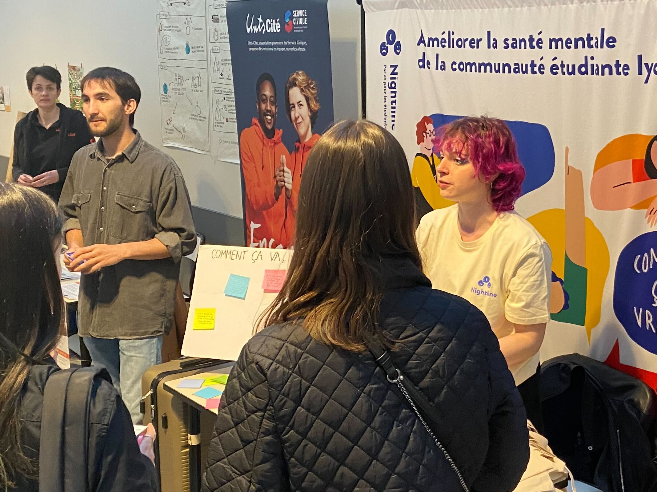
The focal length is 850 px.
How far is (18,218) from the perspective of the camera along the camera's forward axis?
1138 mm

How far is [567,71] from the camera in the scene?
261cm

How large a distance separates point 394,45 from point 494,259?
123cm

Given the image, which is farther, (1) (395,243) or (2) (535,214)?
(2) (535,214)

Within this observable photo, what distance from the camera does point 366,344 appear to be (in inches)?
51.8

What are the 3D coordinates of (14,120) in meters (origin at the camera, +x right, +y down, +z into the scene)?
(-2.53, -1.01, 6.91)

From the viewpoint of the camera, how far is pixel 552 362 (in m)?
2.70

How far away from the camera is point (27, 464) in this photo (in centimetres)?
110

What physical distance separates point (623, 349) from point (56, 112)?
345 centimetres

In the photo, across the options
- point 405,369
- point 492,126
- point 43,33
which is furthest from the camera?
point 43,33

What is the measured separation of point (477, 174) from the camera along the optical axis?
226 centimetres

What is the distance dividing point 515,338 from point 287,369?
3.53 feet

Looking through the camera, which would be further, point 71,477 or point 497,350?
point 497,350

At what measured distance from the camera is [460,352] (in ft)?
4.51

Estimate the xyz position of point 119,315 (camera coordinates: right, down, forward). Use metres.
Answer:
(-0.80, 0.27, 3.27)

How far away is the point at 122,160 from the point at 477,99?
135cm

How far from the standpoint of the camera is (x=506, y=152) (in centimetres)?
227

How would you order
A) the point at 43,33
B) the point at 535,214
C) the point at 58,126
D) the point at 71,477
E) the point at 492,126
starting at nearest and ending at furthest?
1. the point at 71,477
2. the point at 492,126
3. the point at 535,214
4. the point at 58,126
5. the point at 43,33

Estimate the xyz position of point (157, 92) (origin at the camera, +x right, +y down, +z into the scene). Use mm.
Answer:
(-1000, -897, 4994)

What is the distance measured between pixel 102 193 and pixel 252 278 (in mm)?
759

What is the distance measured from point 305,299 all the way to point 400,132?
6.35 feet

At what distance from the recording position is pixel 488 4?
2.81 meters

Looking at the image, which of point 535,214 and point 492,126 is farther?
point 535,214
